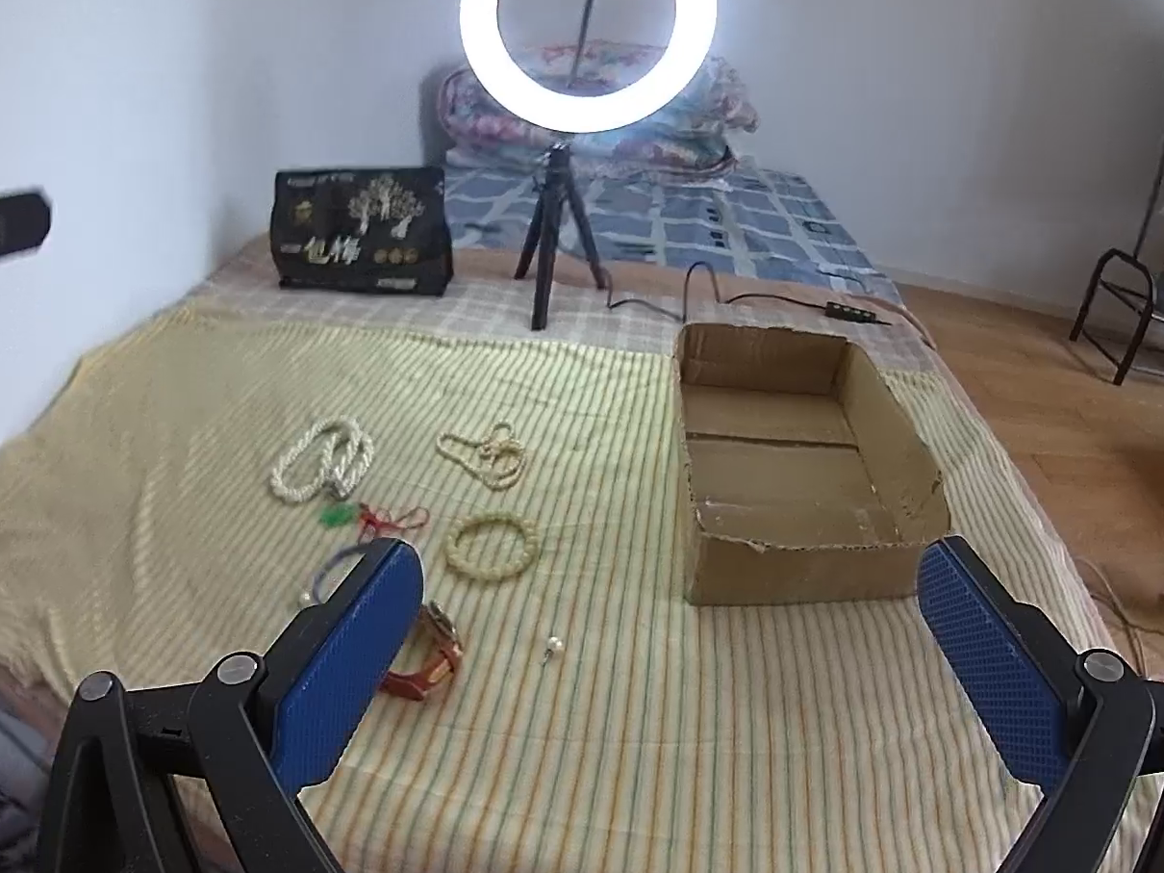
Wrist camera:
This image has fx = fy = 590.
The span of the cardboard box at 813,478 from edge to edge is 18.4 centimeters.
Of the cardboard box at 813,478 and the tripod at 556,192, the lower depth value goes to the cardboard box.
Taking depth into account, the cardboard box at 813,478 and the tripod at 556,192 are 40.1 centimeters apart.
